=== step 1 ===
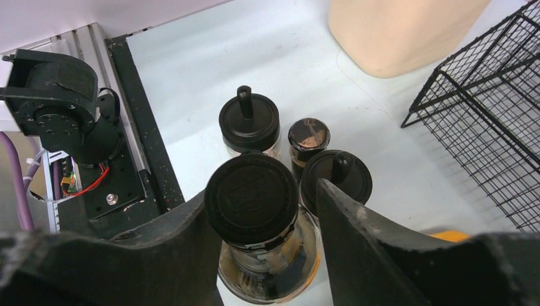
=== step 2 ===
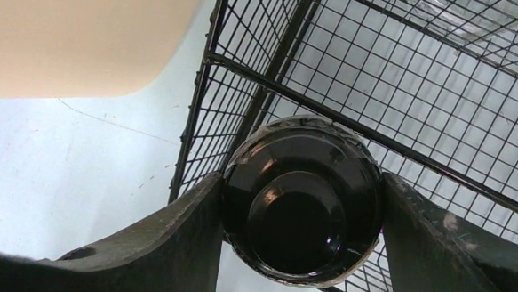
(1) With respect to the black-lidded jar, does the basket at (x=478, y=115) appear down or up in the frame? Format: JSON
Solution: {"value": "up"}
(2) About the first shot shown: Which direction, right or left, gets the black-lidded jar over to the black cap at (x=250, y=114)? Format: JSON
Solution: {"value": "left"}
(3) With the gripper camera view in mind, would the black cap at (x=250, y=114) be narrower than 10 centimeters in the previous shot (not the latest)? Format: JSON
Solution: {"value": true}
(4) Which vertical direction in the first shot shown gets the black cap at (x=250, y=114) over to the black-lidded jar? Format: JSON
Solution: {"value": "down"}
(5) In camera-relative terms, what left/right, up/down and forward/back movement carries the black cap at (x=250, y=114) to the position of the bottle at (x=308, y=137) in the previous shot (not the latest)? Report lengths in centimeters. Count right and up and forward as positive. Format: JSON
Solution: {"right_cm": 5.6, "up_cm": -2.2, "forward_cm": -0.2}
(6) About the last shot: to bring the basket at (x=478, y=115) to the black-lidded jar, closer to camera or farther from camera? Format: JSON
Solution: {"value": "closer"}
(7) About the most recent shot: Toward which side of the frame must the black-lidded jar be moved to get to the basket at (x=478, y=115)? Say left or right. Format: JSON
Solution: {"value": "right"}
